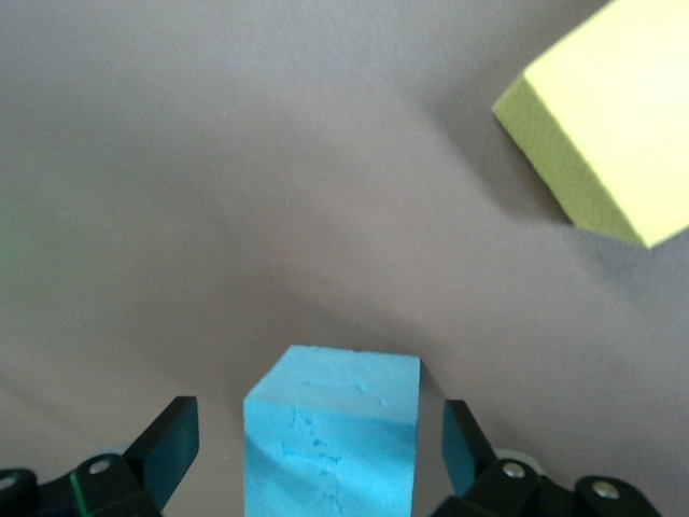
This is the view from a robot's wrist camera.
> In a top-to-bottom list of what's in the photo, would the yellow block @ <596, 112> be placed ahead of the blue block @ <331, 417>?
yes
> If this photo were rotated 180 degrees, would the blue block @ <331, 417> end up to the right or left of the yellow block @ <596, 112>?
right
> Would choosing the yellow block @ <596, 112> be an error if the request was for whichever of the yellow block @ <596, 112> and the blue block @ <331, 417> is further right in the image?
no
